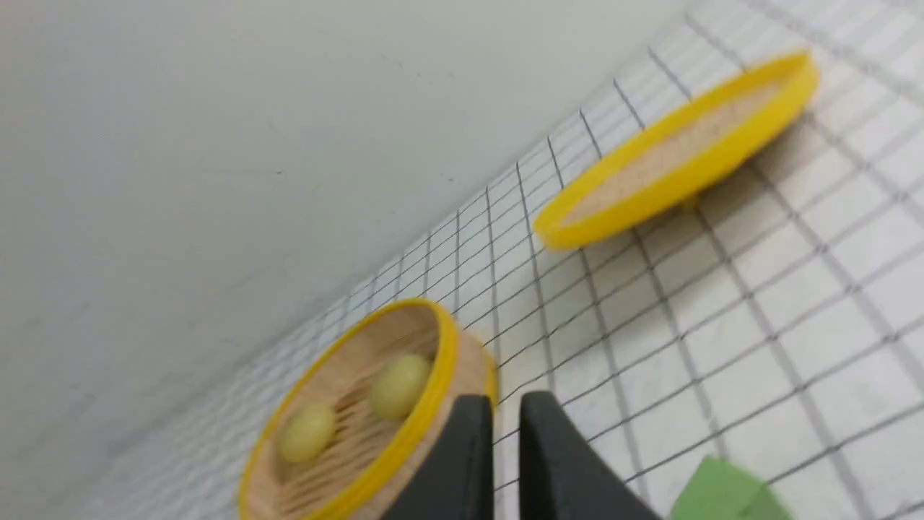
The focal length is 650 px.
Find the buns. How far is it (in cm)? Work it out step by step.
Pixel: (308, 430)
Endpoints: (282, 458), (332, 408)
Apparent size = sqrt((332 - 282)^2 + (458 - 408)^2) = 71 px
True size: about 5.7 cm
Distance = focal length * true size / apparent size = 650 * 5.7 / 71 = 52.2 cm
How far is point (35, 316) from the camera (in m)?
0.889
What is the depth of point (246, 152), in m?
0.775
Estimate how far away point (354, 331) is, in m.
0.606
